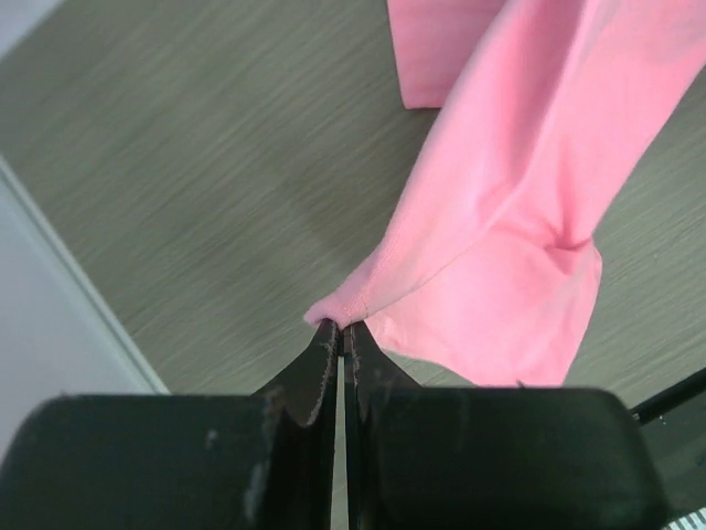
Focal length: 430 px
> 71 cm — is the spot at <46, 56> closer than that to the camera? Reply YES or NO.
YES
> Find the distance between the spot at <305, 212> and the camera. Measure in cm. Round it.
46 cm
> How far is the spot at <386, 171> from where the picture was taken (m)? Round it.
0.44 m
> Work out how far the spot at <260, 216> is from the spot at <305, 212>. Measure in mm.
49 mm
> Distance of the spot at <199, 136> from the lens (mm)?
465 mm
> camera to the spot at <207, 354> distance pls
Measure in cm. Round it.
49 cm
